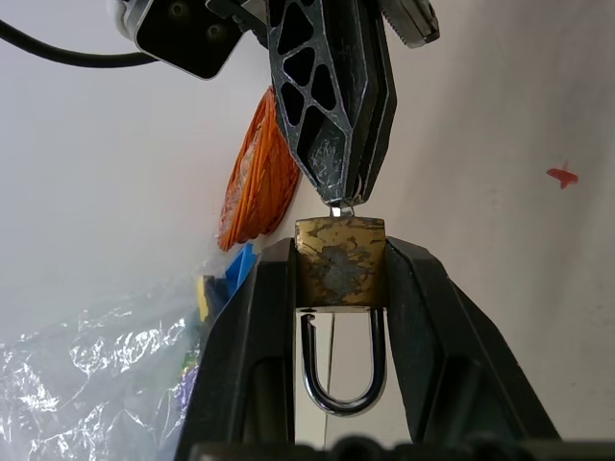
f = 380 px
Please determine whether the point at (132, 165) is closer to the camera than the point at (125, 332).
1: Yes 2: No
2: No
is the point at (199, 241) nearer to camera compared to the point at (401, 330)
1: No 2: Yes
1: No
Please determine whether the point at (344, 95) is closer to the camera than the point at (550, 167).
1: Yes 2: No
1: Yes
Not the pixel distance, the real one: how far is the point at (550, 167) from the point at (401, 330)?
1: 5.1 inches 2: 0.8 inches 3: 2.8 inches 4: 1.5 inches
1: 5.1 inches
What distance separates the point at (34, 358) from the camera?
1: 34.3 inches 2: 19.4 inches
2: 19.4 inches
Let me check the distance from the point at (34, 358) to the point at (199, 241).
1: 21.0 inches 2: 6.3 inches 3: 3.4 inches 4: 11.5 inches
4: 11.5 inches
